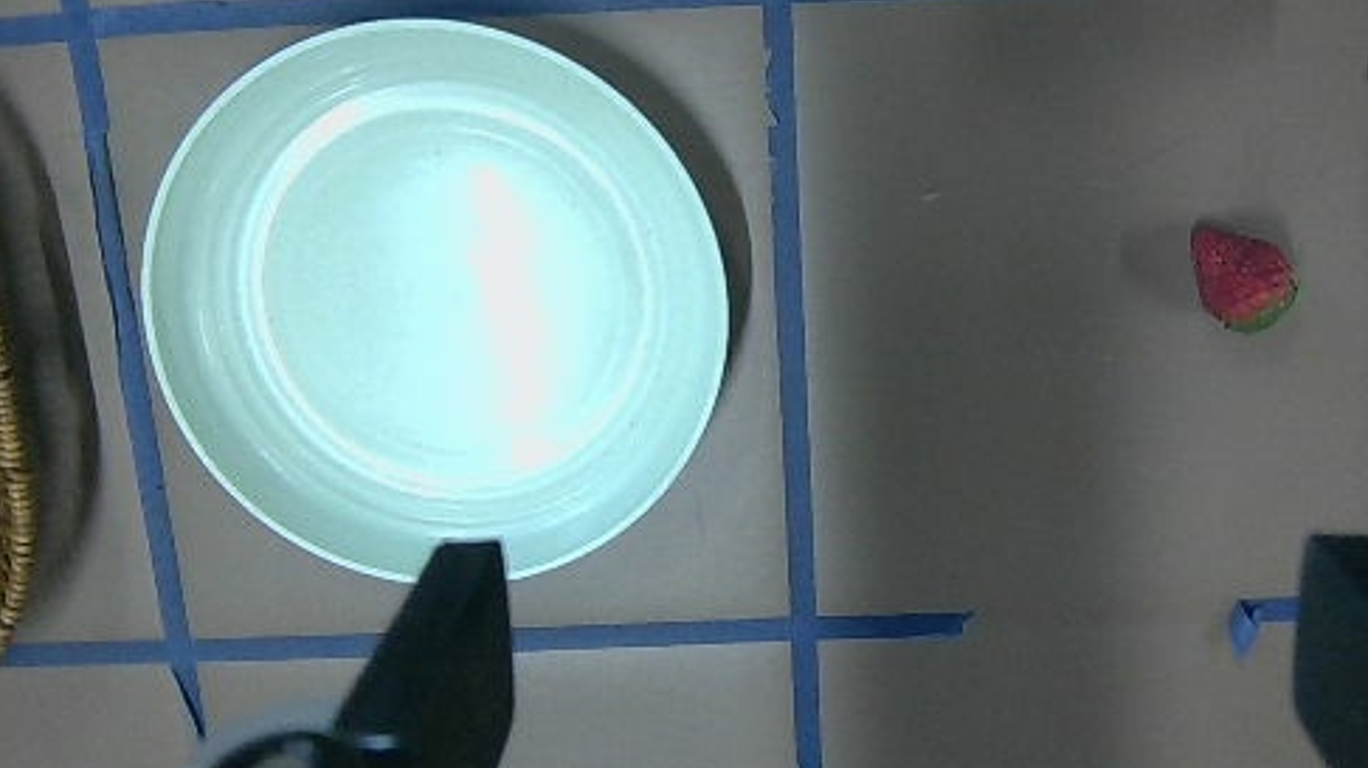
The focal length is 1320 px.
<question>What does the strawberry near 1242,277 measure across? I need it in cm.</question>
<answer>3.0 cm</answer>
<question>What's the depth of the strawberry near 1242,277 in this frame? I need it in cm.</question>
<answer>43.6 cm</answer>
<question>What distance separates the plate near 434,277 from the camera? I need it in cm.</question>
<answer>45.8 cm</answer>
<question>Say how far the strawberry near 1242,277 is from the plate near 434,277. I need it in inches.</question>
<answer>10.8 in</answer>
